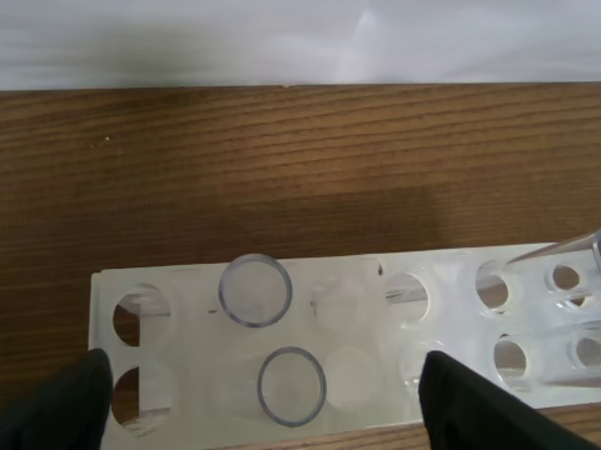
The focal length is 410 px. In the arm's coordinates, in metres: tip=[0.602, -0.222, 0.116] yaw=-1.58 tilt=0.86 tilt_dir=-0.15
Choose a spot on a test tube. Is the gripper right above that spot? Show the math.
Test tube: pixel (256, 289)
Where the gripper would land: (253, 378)
Error right in the image ~ -0.001 m
Error up in the image ~ 0.028 m
Image right, in the arm's axes = (cos(yaw), sin(yaw)) = (cos(-1.58), sin(-1.58)) = (-0.009, -1.000)
Image up, in the arm's axes = (-sin(yaw), cos(yaw)) = (1.000, -0.009)
Move = error right * image right + error up * image up = -0.001 * (-0.009, -1.000) + 0.028 * (1.000, -0.009) = (0.028, 0.001) m
New position = tip + move = (0.602, -0.222) + (0.028, 0.001) = (0.630, -0.221) m
Distance to move = sqrt(0.028**2 + 0.001**2) = 0.028 m
Lined up (within 0.02 m)? 0.028 >= 0.02, so no
